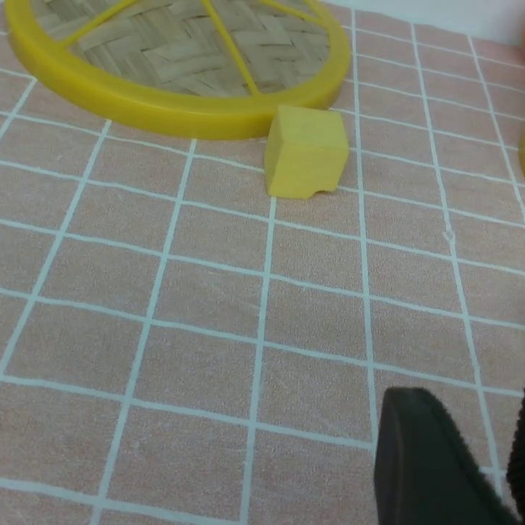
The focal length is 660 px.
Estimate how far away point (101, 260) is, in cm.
29.0
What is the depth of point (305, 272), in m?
0.311
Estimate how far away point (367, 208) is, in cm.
35.4
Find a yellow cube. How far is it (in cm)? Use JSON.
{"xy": [308, 144], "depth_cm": 32.5}
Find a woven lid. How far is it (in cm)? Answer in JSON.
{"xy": [159, 46], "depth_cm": 37.8}
